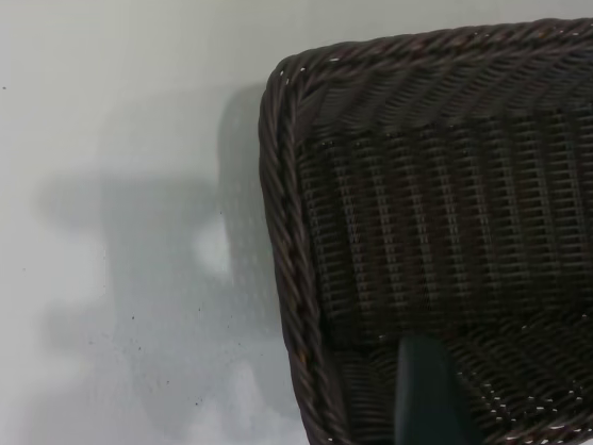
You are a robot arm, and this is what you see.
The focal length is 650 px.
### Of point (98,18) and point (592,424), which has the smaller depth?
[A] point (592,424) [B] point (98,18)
[A] point (592,424)

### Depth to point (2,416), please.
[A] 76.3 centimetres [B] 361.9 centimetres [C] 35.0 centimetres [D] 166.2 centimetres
[C] 35.0 centimetres

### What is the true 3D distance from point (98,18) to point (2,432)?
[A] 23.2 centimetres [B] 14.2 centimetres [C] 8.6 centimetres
[A] 23.2 centimetres

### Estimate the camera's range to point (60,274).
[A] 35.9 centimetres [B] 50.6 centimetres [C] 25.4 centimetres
[A] 35.9 centimetres

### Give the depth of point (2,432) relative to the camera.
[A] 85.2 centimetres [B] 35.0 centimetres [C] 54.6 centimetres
[B] 35.0 centimetres

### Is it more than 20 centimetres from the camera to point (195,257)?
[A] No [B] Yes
[B] Yes

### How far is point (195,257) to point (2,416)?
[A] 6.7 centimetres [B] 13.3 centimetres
[B] 13.3 centimetres

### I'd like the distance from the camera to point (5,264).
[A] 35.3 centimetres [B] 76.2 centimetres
[A] 35.3 centimetres

